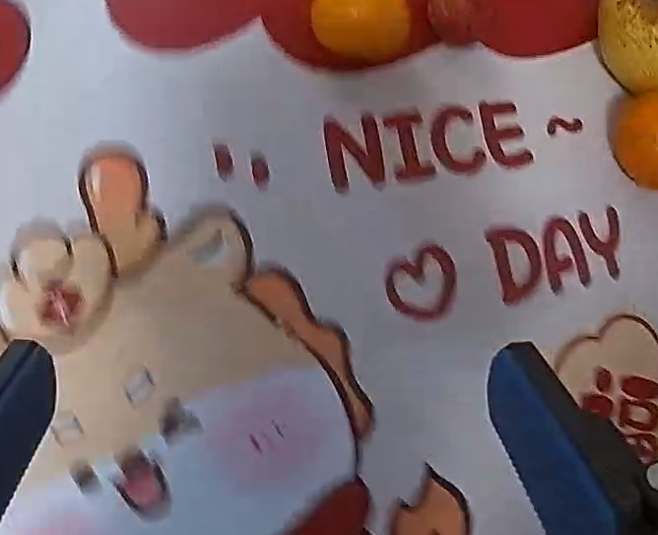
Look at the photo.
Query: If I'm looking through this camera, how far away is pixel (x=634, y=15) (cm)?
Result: 23.5 centimetres
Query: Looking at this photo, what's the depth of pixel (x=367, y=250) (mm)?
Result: 235 millimetres
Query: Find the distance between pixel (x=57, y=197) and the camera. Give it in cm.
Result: 21.9 centimetres
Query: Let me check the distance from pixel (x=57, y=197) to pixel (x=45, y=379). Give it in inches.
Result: 5.2 inches
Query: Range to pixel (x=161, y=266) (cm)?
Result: 22.1 centimetres
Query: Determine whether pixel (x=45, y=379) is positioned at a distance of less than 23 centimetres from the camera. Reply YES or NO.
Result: YES
